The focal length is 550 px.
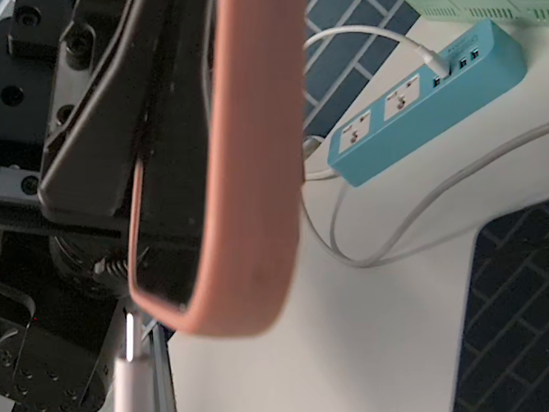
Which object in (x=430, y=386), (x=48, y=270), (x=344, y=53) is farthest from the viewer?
(x=344, y=53)

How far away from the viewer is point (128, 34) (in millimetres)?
110

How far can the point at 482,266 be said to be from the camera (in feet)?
1.144

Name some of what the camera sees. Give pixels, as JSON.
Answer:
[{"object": "charging cable", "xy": [130, 398]}, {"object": "phone", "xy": [258, 61]}]

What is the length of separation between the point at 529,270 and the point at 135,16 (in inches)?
10.59

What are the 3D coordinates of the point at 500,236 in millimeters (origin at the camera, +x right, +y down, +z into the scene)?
(115, 13, 351)

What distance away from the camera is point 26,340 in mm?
246

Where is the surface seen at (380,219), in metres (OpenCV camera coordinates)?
(0.073, 0.008, 0.464)

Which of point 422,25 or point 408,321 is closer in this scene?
point 408,321

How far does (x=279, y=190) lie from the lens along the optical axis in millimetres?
70

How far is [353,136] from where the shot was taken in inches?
19.84

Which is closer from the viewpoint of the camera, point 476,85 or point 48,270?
point 48,270

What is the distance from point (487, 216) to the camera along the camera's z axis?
1.255 feet

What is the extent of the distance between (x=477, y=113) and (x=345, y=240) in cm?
12.8

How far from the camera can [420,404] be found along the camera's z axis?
13.33 inches

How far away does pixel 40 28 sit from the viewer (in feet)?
0.494

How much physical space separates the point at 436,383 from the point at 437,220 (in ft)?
0.367
